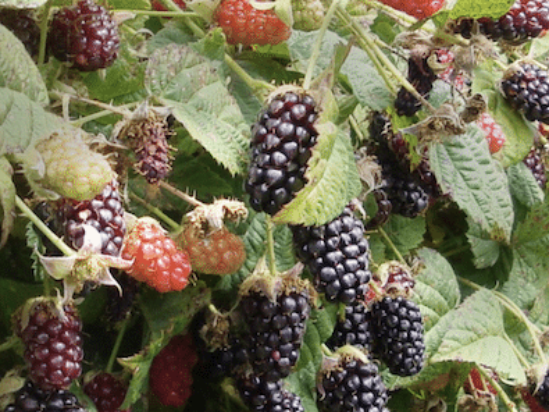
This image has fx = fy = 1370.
the ripe black blackberry seen at [281, 151] depth ... 381 millimeters
the green leaf seen at [474, 181] behind the berry stem seen at [43, 228] (depth) ... 109 millimeters
estimated depth of the spot at pixel [378, 350] ... 470 millimeters
